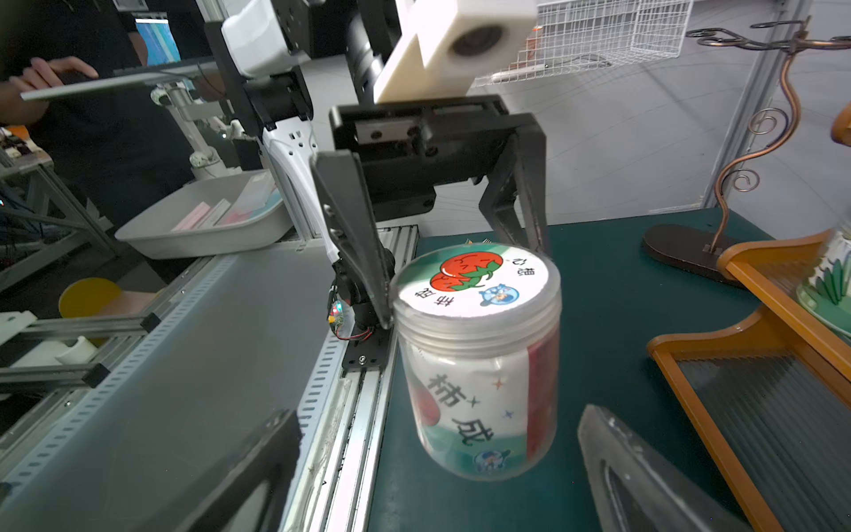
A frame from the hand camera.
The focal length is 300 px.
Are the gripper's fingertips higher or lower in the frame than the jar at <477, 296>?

Lower.

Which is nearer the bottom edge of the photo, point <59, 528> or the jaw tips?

Point <59, 528>.

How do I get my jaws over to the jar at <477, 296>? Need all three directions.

0.016 m to the right, 0.019 m up, 0.042 m forward.

